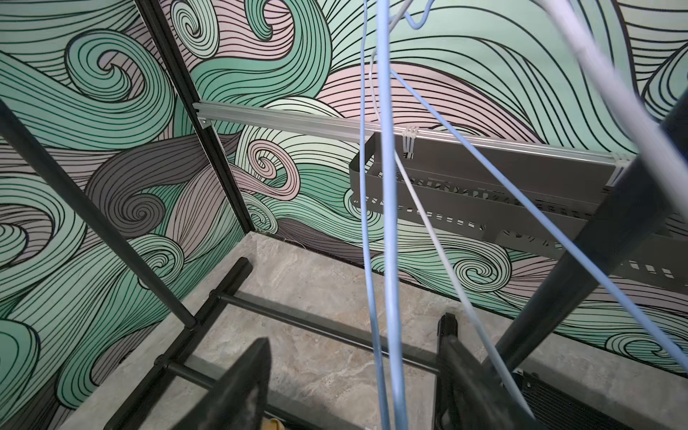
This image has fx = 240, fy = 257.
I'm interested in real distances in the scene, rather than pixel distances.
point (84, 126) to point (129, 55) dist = 0.159 meters
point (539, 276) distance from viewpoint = 0.499 meters
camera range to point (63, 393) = 0.509 meters
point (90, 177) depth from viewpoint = 0.478 meters
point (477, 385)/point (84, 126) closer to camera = point (477, 385)
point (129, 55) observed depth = 0.490 meters
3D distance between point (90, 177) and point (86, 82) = 0.163 meters
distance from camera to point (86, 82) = 0.446 meters
